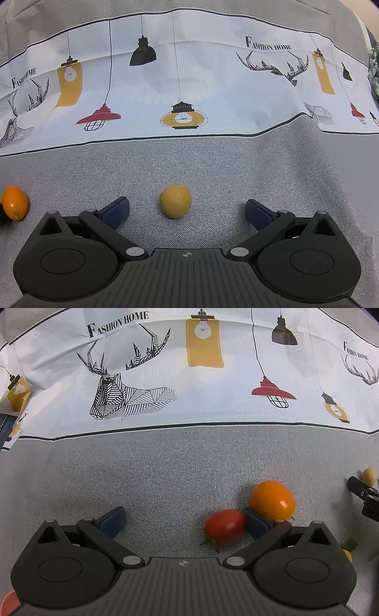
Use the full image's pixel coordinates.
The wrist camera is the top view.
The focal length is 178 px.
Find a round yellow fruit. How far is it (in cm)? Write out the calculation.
Location: (175, 201)
Edges: (175, 184), (175, 218)
Size in pixels = 218 - 184 = 34 px
Physical size ~ 2.7 cm
Depth = focal length * physical size / size in pixels = 178 * 2.7 / 34 = 14.1 cm
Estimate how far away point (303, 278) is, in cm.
3.7
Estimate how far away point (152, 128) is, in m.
0.232
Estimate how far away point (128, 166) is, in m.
0.180
